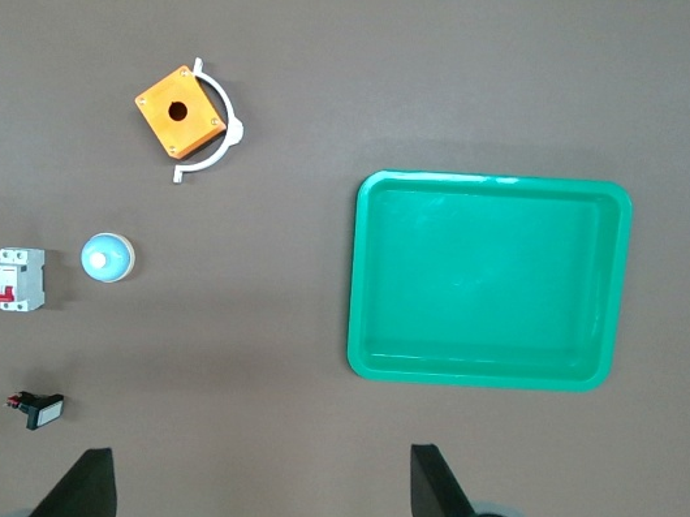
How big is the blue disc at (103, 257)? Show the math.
Actual span ≈ 6.3 cm
Edge pixels: (81, 257), (134, 257)
Apparent span = 134 - 81 = 53 px
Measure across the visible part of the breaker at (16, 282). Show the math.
Actual span ≈ 7.7 cm
Edge pixels: (16, 248), (16, 310)
Apparent span = 310 - 248 = 62 px
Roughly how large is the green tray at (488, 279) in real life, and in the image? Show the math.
Actual span ≈ 33.0 cm
Edge pixels: (353, 273), (622, 288)
Apparent span = √((622 - 353)² + (288 - 273)²) = 269 px
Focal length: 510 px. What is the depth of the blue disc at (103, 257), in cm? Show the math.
Depth = focal length · actual span / apparent span = 510 · 6.3 / 53 = 60.6 cm
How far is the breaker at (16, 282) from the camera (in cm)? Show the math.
Depth = focal length · actual span / apparent span = 510 · 7.7 / 62 = 63.3 cm
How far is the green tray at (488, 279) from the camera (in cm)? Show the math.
Depth = focal length · actual span / apparent span = 510 · 33.0 / 269 = 62.6 cm
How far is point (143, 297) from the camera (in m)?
0.666
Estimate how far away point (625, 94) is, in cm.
61.1
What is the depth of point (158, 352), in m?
0.675
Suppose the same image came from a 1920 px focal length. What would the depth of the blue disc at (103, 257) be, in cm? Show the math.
Depth = focal length · actual span / apparent span = 1920 · 6.3 / 53 = 228.2 cm
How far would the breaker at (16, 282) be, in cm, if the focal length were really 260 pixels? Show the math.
Depth = focal length · actual span / apparent span = 260 · 7.7 / 62 = 32.3 cm
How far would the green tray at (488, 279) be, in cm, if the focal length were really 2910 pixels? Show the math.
Depth = focal length · actual span / apparent span = 2910 · 33.0 / 269 = 357.0 cm
